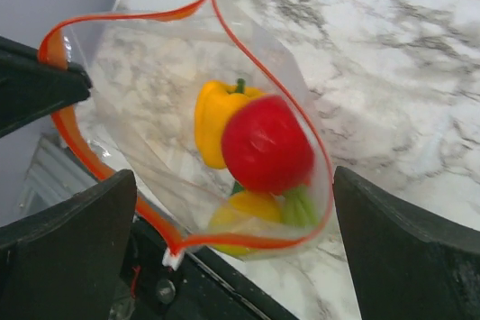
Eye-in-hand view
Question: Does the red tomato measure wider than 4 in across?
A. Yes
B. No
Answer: B. No

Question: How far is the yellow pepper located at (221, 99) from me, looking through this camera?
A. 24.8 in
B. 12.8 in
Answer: B. 12.8 in

